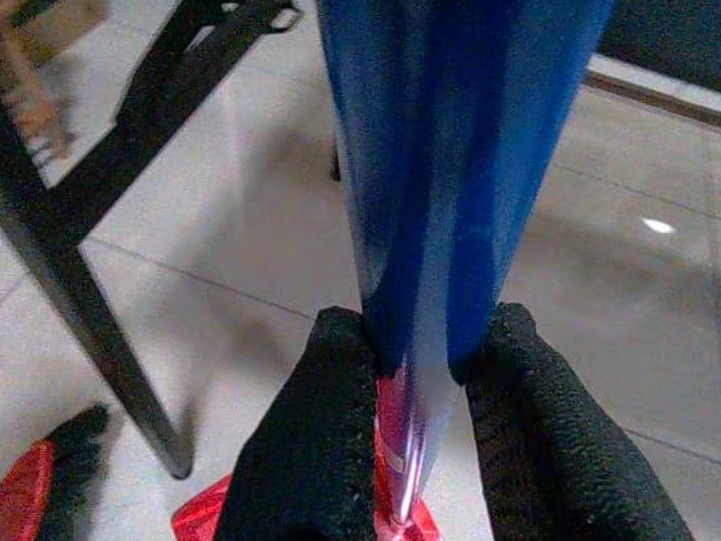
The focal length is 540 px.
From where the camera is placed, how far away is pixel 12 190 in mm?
272

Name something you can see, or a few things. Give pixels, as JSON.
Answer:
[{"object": "dark blue dustpan handle", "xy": [462, 127]}]

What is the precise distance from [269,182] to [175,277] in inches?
9.09

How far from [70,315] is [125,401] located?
0.456 feet

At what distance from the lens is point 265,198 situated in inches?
35.98

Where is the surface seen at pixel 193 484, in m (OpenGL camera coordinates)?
(-0.202, -0.257, -0.649)

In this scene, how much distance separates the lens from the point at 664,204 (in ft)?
3.185

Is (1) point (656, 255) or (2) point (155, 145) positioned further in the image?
(1) point (656, 255)

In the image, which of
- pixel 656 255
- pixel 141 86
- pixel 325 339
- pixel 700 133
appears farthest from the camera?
pixel 700 133

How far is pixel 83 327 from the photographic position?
37.6 centimetres

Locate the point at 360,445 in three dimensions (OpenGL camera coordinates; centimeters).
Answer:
(0.0, -2.1, -6.5)

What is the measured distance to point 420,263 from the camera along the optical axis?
2.52 inches

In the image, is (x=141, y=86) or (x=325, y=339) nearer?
(x=325, y=339)

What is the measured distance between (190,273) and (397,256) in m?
0.805

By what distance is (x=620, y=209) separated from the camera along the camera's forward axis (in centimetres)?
95.5

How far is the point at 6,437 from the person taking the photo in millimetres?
668

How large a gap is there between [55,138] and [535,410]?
3.313 ft

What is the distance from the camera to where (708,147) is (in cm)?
107.6
